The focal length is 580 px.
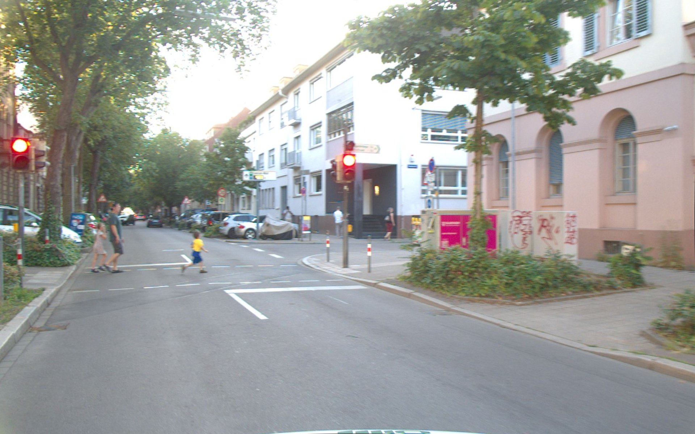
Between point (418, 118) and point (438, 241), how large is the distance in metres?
21.0

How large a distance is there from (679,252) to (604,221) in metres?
2.65

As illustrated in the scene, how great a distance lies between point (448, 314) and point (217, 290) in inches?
201

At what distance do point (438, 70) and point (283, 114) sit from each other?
129 feet

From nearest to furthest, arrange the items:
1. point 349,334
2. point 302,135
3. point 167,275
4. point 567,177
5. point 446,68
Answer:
1. point 349,334
2. point 446,68
3. point 167,275
4. point 567,177
5. point 302,135

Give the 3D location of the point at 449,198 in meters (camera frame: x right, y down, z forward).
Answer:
(5.67, -0.83, 34.47)

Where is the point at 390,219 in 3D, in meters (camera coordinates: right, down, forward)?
(2.02, 0.31, 31.62)

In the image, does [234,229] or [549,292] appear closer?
[549,292]

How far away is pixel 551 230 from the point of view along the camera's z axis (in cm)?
1403

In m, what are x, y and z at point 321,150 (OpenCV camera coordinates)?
(-2.05, -3.95, 38.37)

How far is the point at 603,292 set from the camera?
10.8 meters

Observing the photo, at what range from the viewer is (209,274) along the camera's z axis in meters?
15.2

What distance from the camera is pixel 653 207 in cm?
1454

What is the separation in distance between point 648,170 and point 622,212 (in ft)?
4.89

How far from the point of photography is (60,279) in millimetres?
14364

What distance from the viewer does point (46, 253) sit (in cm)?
1653

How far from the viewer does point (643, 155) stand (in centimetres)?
1479

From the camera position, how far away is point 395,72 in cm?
1213

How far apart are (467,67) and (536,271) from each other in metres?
3.90

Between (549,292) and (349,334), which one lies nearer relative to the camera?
(349,334)

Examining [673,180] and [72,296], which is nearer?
[72,296]

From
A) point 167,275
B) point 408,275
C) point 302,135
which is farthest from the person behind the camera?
point 302,135

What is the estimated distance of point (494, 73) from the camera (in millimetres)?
11282
